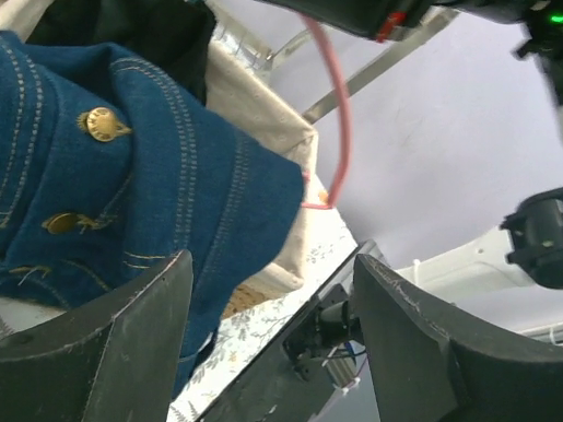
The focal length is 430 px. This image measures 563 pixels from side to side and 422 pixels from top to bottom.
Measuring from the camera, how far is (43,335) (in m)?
0.076

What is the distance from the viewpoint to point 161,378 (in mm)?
113

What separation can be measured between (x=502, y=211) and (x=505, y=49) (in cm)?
28.3

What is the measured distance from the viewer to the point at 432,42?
0.749m

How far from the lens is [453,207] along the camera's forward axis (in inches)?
32.75

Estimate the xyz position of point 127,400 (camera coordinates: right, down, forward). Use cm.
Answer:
(-3.2, 3.9, 8.7)

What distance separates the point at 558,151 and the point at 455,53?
0.237 meters

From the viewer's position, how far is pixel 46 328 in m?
0.081

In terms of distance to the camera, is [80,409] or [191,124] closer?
[80,409]

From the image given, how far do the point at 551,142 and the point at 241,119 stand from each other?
0.521m

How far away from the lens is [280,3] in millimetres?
219

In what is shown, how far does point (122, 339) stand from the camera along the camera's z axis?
0.084 meters

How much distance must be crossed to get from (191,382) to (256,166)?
0.339 m

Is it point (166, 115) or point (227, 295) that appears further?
point (227, 295)

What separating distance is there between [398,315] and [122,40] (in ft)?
1.529

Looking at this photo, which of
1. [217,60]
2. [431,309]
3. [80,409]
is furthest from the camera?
[217,60]

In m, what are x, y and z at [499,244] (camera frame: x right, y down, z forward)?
(0.252, 0.039, 0.497)

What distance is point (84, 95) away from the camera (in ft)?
0.690

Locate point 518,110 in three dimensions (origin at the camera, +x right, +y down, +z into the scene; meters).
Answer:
(0.399, -0.168, 0.719)

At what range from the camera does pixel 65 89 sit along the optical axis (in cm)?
20.2

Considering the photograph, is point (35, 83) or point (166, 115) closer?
point (35, 83)

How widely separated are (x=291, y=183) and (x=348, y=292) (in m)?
0.547

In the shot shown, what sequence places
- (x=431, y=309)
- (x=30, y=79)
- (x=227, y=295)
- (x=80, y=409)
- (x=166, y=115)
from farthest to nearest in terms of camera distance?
(x=227, y=295) → (x=166, y=115) → (x=30, y=79) → (x=431, y=309) → (x=80, y=409)
